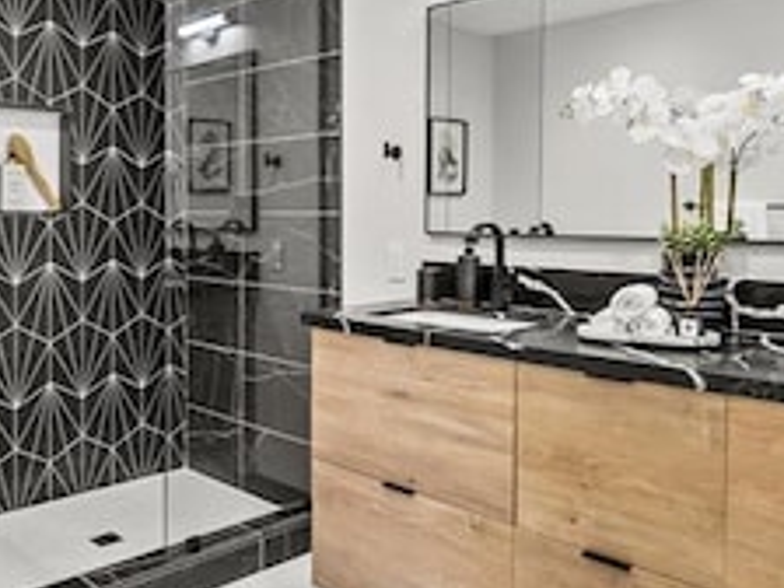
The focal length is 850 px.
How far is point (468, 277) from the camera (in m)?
2.758
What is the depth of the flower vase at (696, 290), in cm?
213.5
